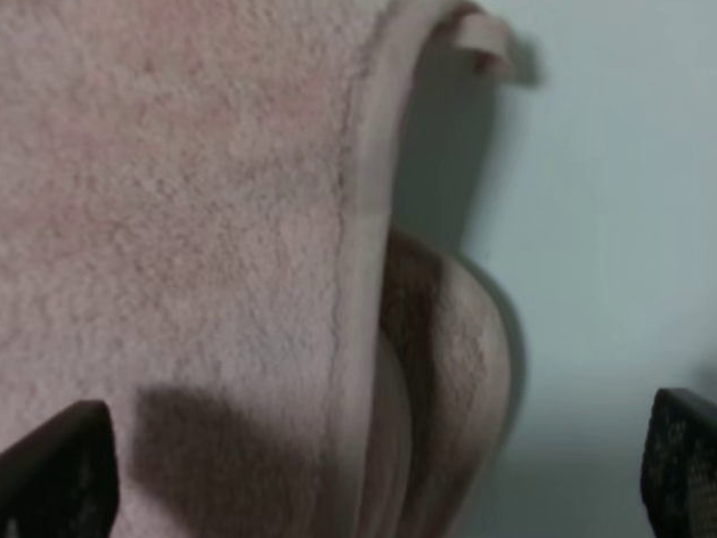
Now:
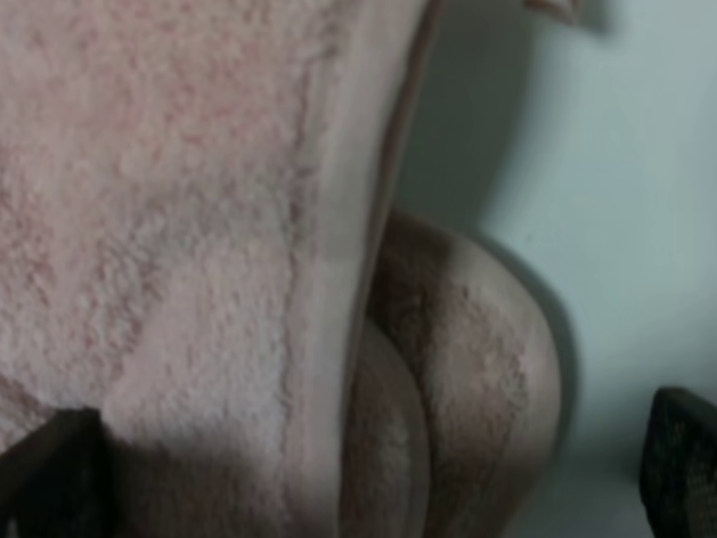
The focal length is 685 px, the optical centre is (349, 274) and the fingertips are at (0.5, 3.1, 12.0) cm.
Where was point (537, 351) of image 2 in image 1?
[491, 333]
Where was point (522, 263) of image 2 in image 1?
[485, 275]
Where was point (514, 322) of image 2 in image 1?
[474, 311]
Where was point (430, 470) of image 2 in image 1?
[412, 434]
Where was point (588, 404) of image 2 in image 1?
[534, 392]
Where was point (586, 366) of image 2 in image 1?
[531, 360]
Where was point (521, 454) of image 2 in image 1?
[481, 418]
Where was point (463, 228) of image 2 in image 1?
[442, 246]
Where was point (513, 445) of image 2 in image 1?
[474, 410]
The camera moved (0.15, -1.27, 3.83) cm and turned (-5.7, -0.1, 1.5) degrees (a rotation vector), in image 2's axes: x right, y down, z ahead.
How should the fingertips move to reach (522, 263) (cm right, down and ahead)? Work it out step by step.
Match in image 1: (485, 275)
Lens distortion: small
With the camera's turn undone = (485, 275) rotated by (5.7, 0.1, -1.5) degrees = (486, 203)
Shift in y = 203 - 263 = -60 px
Pixels from centre = 203 - 274 = -71 px
Depth = (focal length · move down - pixels from centre · move ahead) / shift = (685 · (-1.27) - (-71) · 3.83) / (-60) = (-869.95 - (-271.93)) / (-60) = -598.02 / (-60) = 10.0 cm
Right of the camera = (x - centre x) · depth / focal length = (522 - 349) · 10.0 / 685 = 2.5 cm
Down from the camera = (y - centre y) · depth / focal length = (263 - 274) · 10.0 / 685 = -0.2 cm
Offset = (right, down, depth) - fingertips = (2.5, -0.2, 10.0) - (0.5, 3.1, 12.0) = (2.0, -3.3, -2.0) cm
Between the fingers? no
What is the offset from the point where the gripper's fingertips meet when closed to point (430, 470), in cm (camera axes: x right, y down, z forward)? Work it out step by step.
Match in image 1: (412, 434)
Lens distortion: small
With the camera's turn undone = (412, 434) rotated by (5.7, 0.1, -1.5) degrees = (415, 362)
Shift in y = 362 - 470 = -108 px
Pixels from centre = 362 - 274 = 88 px
Depth = (focal length · move down - pixels from centre · move ahead) / shift = (685 · (-1.27) - 88 · 3.83) / (-108) = (-869.95 - 337.04) / (-108) = -1206.99 / (-108) = 11.2 cm
Right of the camera = (x - centre x) · depth / focal length = (430 - 349) · 11.2 / 685 = 1.3 cm
Down from the camera = (y - centre y) · depth / focal length = (470 - 274) · 11.2 / 685 = 3.2 cm
Offset = (right, down, depth) - fingertips = (1.3, 3.2, 11.2) - (0.5, 3.1, 12.0) = (0.8, 0.1, -0.8) cm
Between the fingers? yes
